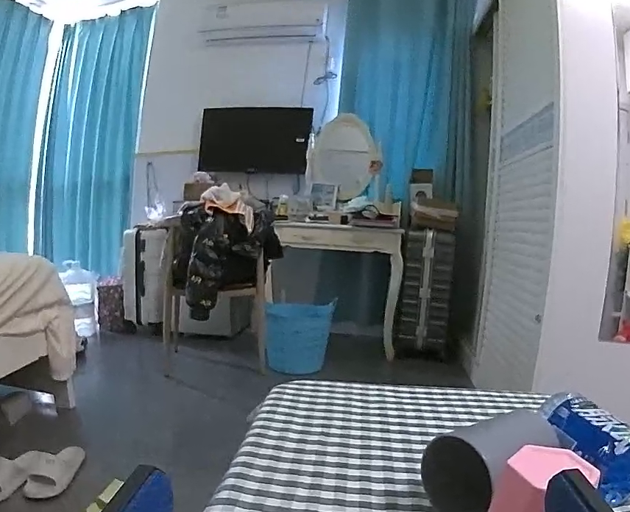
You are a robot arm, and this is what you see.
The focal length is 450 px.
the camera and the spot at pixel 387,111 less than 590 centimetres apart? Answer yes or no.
Yes
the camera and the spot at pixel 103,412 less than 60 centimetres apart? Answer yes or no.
No
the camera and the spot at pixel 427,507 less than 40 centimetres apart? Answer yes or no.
Yes
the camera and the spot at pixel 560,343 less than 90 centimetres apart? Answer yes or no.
No
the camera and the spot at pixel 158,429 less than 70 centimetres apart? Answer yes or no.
No
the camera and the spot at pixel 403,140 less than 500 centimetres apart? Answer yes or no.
Yes
